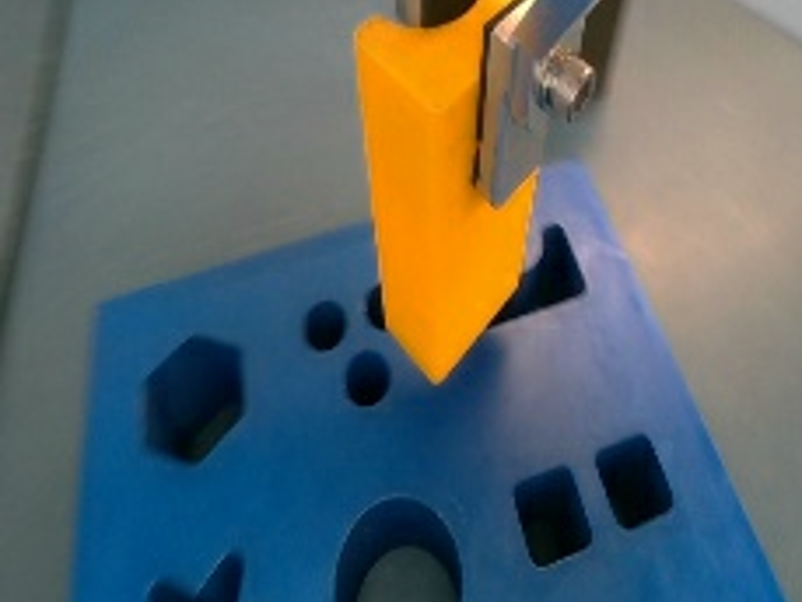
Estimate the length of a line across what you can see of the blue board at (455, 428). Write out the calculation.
Physical size ≈ 23.7 cm
Edges: (89, 428), (705, 428)
Size in the image = 705 − 89 = 616 px
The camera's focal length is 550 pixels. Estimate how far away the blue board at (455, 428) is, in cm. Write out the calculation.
Distance = focal length × physical size ÷ size in the image = 550 × 23.7 ÷ 616 = 21.2 cm
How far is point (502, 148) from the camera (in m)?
0.131
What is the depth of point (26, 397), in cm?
27.0
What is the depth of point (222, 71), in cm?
38.2
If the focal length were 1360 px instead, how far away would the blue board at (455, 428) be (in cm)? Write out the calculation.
Distance = focal length × physical size ÷ size in the image = 1360 × 23.7 ÷ 616 = 52.3 cm
